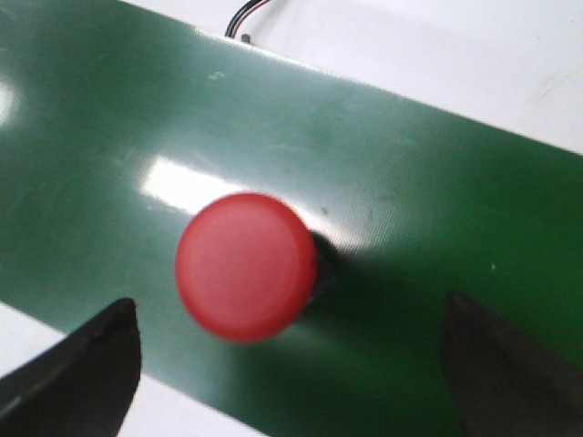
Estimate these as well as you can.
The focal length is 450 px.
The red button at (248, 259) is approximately 3.6 centimetres in width.
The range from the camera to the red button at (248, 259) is 11.2 centimetres.
